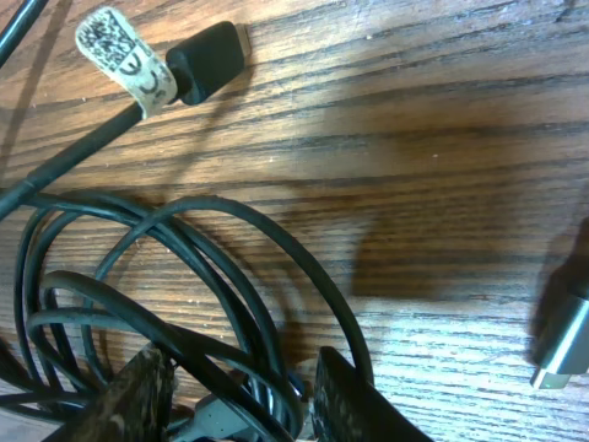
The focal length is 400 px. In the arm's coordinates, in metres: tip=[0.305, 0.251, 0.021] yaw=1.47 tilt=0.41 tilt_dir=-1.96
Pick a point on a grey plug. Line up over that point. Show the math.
Grey plug: pixel (584, 325)
Going straight down, the gripper lands at: (276, 321)
Gap right in the picture: about 0.070 m
Gap up in the picture: about 0.013 m
Picture right, in the arm's axes = (cos(yaw), sin(yaw)) = (cos(1.47), sin(1.47)) = (0.101, 0.995)
Picture up, in the arm's axes = (-sin(yaw), cos(yaw)) = (-0.995, 0.101)
Move = gap right * picture right + gap up * picture up = 0.070 * (0.101, 0.995) + 0.013 * (-0.995, 0.101) = (-0.006, 0.071) m
Goal = tip + move = (0.305, 0.251) + (-0.006, 0.071) = (0.299, 0.322) m
Distance to move = sqrt((-0.006)^2 + 0.071^2) = 0.071 m
Lined up before moving (within 0.02 m)? 0.071 >= 0.02, so no
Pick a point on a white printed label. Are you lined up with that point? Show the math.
White printed label: pixel (112, 43)
Going straight down, the gripper lands at: (276, 321)
Gap right in the picture: about -0.024 m
Gap up in the picture: about 0.071 m
Picture right, in the arm's axes = (cos(yaw), sin(yaw)) = (cos(1.47), sin(1.47)) = (0.101, 0.995)
Picture up, in the arm's axes = (-sin(yaw), cos(yaw)) = (-0.995, 0.101)
Move = gap right * picture right + gap up * picture up = -0.024 * (0.101, 0.995) + 0.071 * (-0.995, 0.101) = (-0.073, -0.017) m
Goal = tip + move = (0.305, 0.251) + (-0.073, -0.017) = (0.232, 0.234) m
Distance to move = sqrt((-0.073)^2 + (-0.017)^2) = 0.075 m
Lined up (within 0.02 m)? 0.075 >= 0.02, so no
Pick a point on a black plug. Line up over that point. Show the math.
Black plug: pixel (210, 58)
Going straight down, the gripper lands at: (276, 321)
Gap right in the picture: about -0.015 m
Gap up in the picture: about 0.069 m
Picture right, in the arm's axes = (cos(yaw), sin(yaw)) = (cos(1.47), sin(1.47)) = (0.101, 0.995)
Picture up, in the arm's axes = (-sin(yaw), cos(yaw)) = (-0.995, 0.101)
Move = gap right * picture right + gap up * picture up = -0.015 * (0.101, 0.995) + 0.069 * (-0.995, 0.101) = (-0.070, -0.008) m
Goal = tip + move = (0.305, 0.251) + (-0.070, -0.008) = (0.235, 0.243) m
Distance to move = sqrt((-0.070)^2 + (-0.008)^2) = 0.070 m
Lined up before moving (within 0.02 m)? 0.070 >= 0.02, so no
